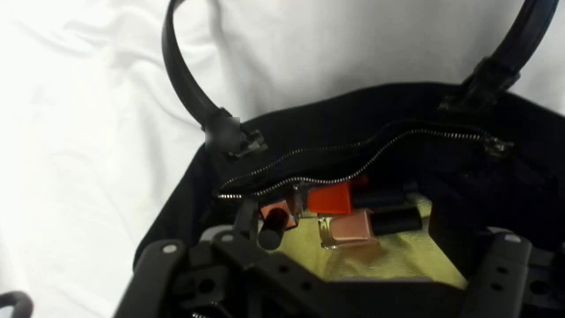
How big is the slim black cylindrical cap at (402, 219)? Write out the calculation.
Real size ≈ 3.7 cm
Endpoints: (371, 225), (420, 217)
Apparent size = √((420 − 371)² + (225 − 217)²) = 50 px
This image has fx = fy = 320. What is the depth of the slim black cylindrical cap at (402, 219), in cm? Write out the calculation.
Depth = focal length × real size ÷ apparent size = 320 × 3.7 ÷ 50 = 23.7 cm
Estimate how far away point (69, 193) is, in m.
0.36
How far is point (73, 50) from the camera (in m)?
0.29
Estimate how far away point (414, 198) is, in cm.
25.4
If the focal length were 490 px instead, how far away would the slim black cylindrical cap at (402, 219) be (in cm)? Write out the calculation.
Depth = focal length × real size ÷ apparent size = 490 × 3.7 ÷ 50 = 36.3 cm
